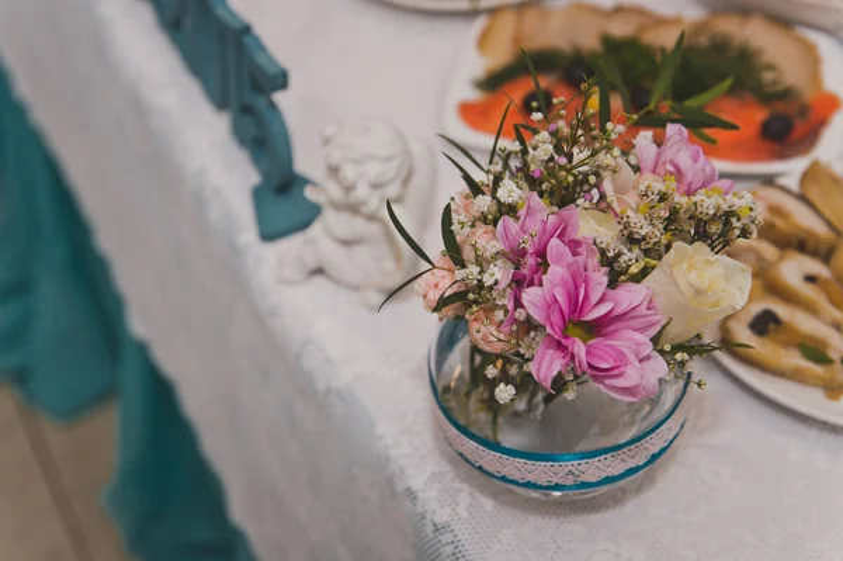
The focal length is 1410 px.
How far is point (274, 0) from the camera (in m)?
1.134
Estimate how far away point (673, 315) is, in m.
0.675
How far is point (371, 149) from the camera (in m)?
0.827
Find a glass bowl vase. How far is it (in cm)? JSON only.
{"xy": [552, 430], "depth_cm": 76.0}
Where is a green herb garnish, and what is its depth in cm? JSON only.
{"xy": [649, 61], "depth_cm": 100.9}
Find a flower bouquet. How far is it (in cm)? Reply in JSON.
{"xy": [587, 255], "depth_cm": 66.5}
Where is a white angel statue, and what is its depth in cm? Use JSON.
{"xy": [364, 210], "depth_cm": 83.8}
